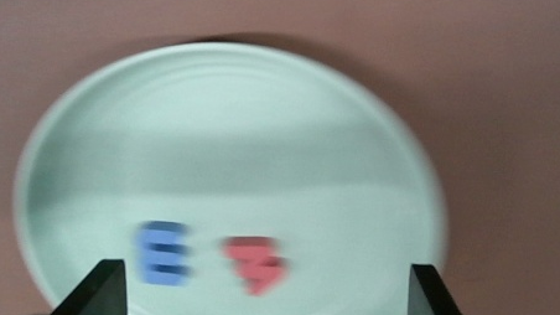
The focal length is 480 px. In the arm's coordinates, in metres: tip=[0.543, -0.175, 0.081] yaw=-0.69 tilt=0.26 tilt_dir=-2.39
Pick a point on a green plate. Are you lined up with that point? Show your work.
Green plate: pixel (122, 125)
Spot straight below the gripper: (282, 176)
Offset right in the image ≈ -0.077 m
Offset up in the image ≈ 0.029 m
Image right, in the arm's axes = (cos(yaw), sin(yaw)) = (cos(-0.69), sin(-0.69)) = (0.771, -0.637)
Image up, in the arm's axes = (-sin(yaw), cos(yaw)) = (0.637, 0.771)
Move = offset right × image right + offset up × image up = -0.077 × (0.771, -0.637) + 0.029 × (0.637, 0.771) = (-0.041, 0.071) m
New position = tip + move = (0.543, -0.175) + (-0.041, 0.071) = (0.502, -0.104) m
Length of the move = √((-0.041)² + 0.071²) = 0.082 m
Lined up (within 0.02 m)? 0.082 ≥ 0.02, so no
